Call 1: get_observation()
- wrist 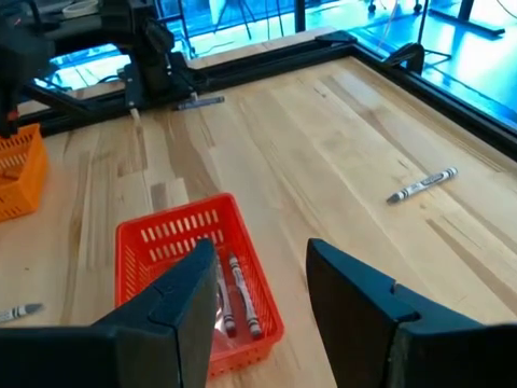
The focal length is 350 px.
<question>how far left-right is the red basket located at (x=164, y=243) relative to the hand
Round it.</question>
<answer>8 cm to the left</answer>
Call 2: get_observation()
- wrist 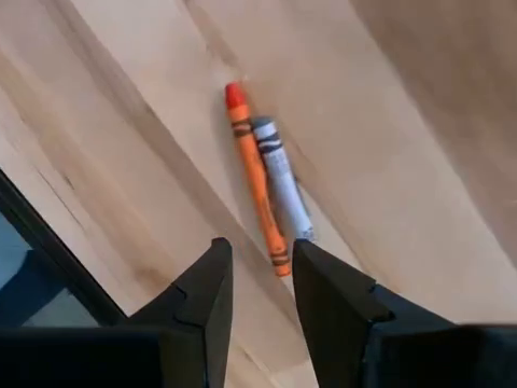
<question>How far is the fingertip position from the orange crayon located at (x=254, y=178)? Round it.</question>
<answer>about 5 cm</answer>
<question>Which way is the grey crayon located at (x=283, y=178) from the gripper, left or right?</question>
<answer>right</answer>
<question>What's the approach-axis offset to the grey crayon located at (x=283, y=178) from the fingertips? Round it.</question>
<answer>about 4 cm</answer>
